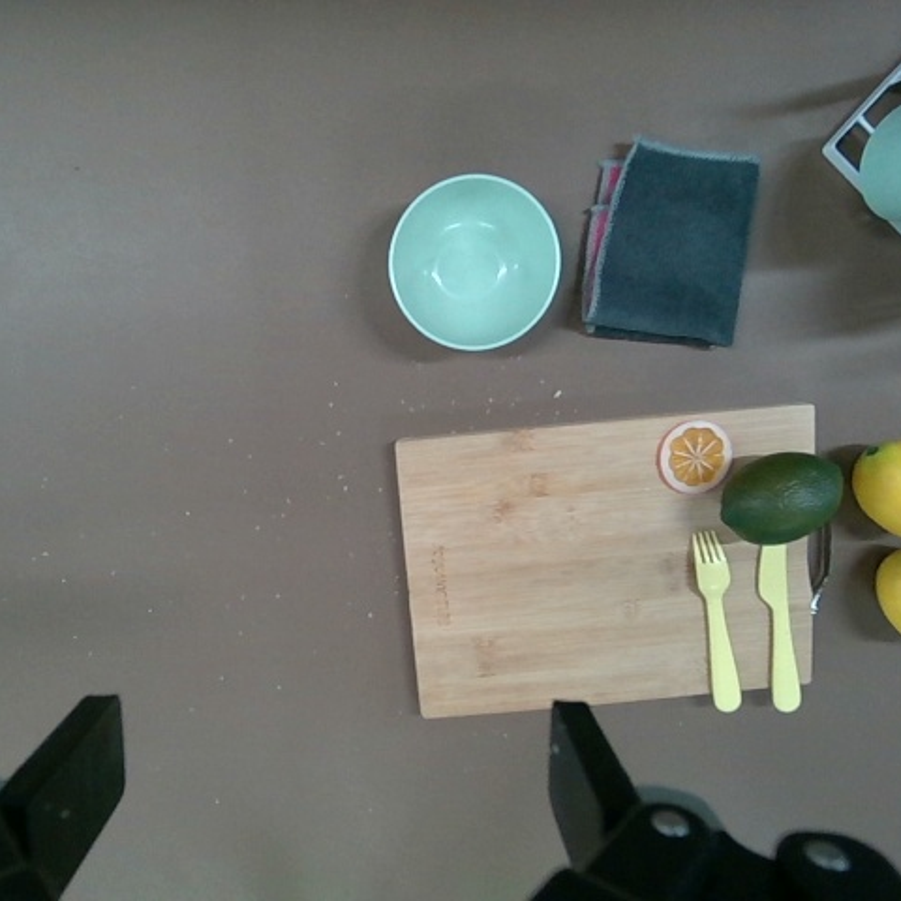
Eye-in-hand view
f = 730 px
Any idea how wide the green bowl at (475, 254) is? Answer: 12.1 centimetres.
